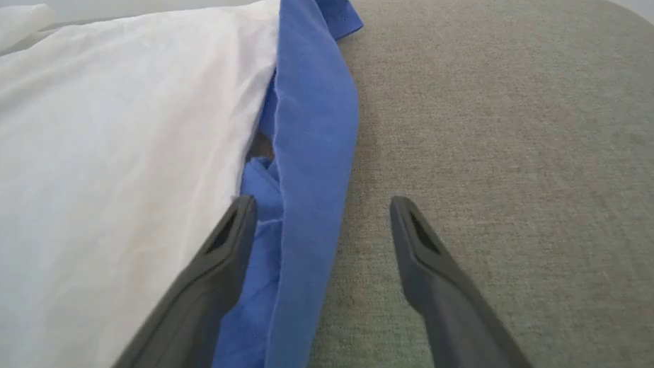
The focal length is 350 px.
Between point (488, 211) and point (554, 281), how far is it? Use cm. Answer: 3.6 cm
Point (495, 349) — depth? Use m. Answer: 0.065 m
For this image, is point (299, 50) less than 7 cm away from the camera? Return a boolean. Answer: false
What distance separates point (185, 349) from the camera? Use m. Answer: 0.065 m
